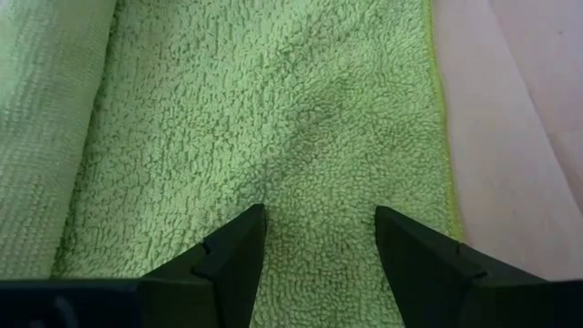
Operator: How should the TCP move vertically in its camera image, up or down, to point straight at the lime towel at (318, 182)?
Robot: up
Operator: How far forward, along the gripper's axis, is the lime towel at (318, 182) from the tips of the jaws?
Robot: about 8 mm
